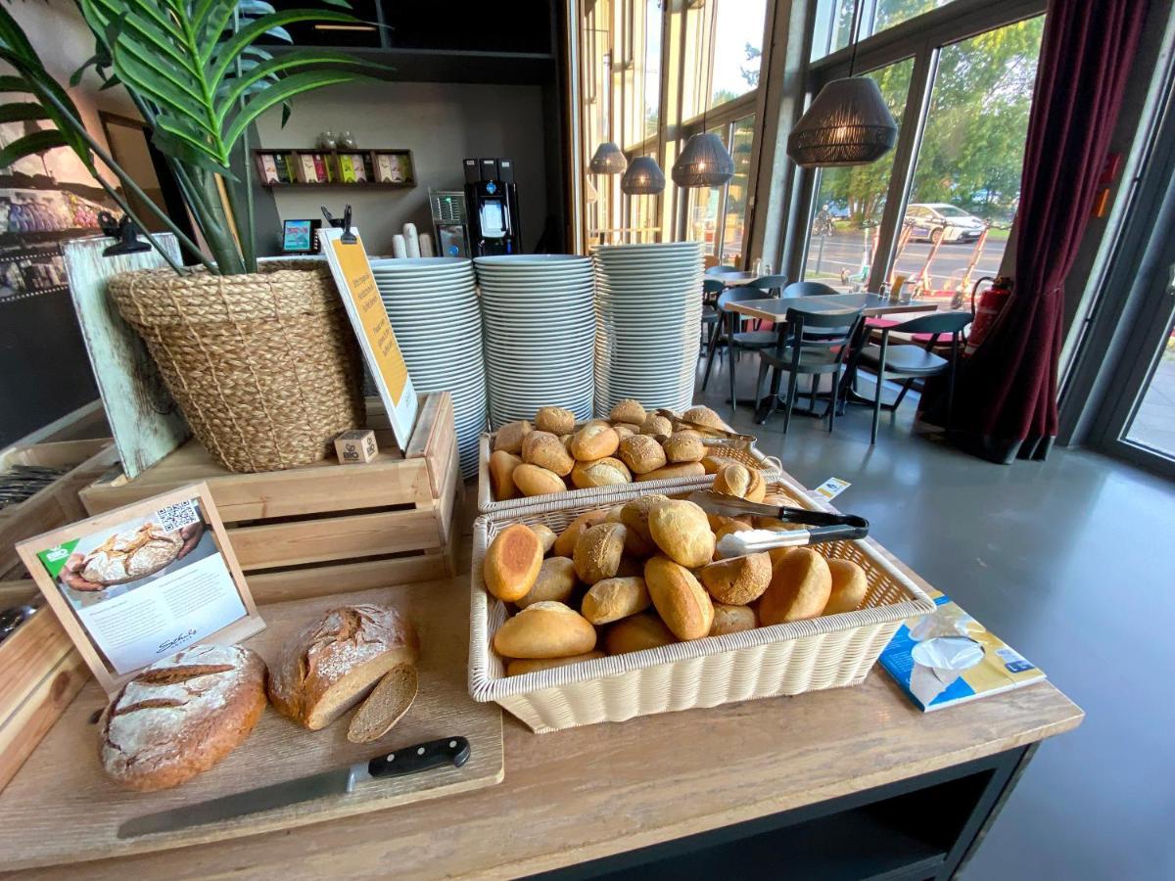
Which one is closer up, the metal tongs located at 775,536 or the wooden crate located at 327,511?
The metal tongs
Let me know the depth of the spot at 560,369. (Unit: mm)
1065 mm
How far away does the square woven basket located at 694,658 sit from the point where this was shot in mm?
538 mm
